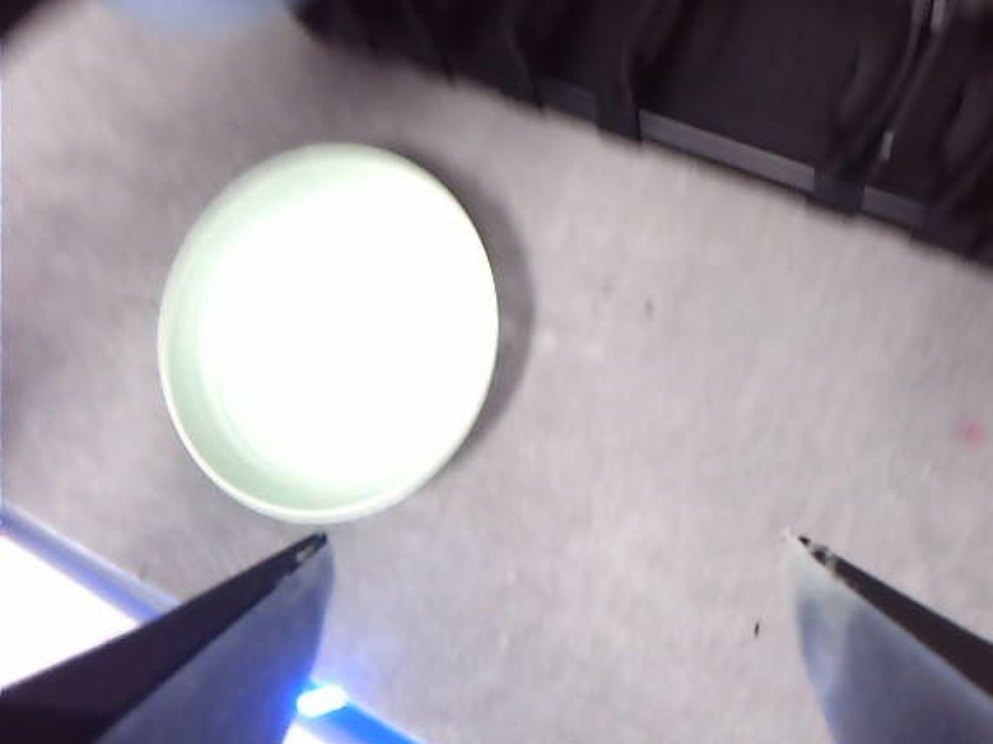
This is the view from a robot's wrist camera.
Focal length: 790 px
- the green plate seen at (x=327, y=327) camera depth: 447 mm
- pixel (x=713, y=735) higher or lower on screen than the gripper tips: lower
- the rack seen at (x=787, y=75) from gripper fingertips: 332 mm
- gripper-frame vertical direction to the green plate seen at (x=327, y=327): down
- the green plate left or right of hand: left
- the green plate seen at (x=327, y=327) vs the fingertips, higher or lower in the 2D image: higher
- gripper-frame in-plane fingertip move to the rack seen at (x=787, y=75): 106 mm right / 82 mm up
